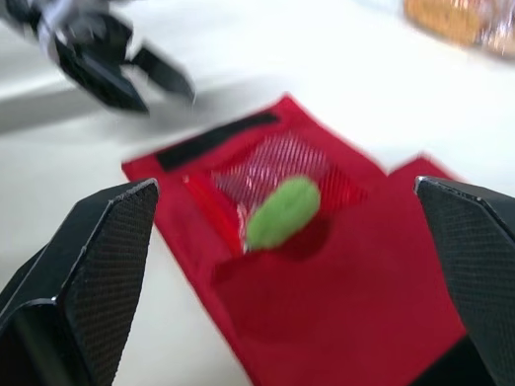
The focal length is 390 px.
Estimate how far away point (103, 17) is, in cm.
30.6
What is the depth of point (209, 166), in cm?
32.2
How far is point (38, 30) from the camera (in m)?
0.31
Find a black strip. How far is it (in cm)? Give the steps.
Location: (178, 155)
Edge pixels: (160, 163), (274, 115)
Span in the image = √((274 − 160)² + (163 − 115)²) = 124 px
Physical span ≈ 11.6 cm
Depth = focal length × physical span / span in the image = 390 × 11.6 / 124 = 36.5 cm
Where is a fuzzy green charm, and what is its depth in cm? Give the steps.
Location: (291, 206)
Edge pixels: (250, 248), (315, 182)
Span in the image = √((315 − 250)² + (248 − 182)²) = 93 px
Physical span ≈ 5.5 cm
Depth = focal length × physical span / span in the image = 390 × 5.5 / 93 = 23.1 cm
